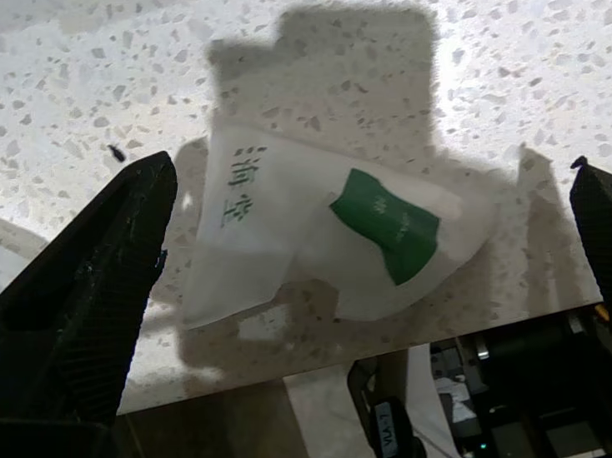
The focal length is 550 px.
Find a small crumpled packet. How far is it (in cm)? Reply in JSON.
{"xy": [329, 229], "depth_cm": 12.9}
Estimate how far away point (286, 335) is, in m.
0.179
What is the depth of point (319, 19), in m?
0.159
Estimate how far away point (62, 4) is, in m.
0.163
